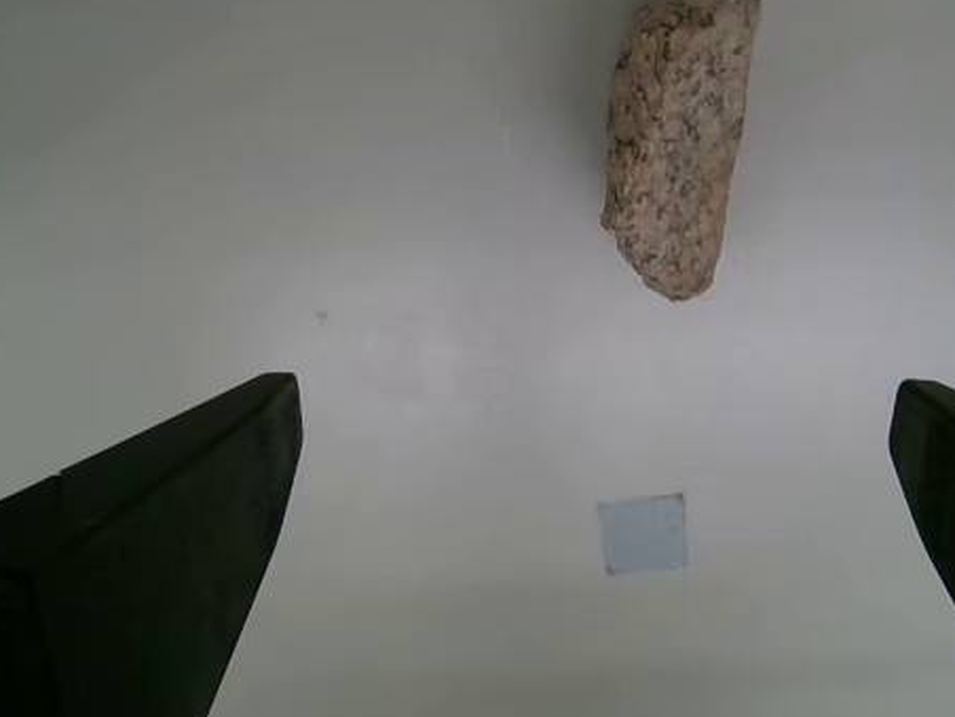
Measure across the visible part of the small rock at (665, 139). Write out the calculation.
Actual size ≈ 2.5 cm
Opposite edges: (611, 131), (737, 150)
Apparent size = √((737 − 611)² + (150 − 131)²) = 127 px
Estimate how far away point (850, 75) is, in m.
0.183
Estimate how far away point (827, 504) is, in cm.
22.5
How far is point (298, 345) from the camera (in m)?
0.202
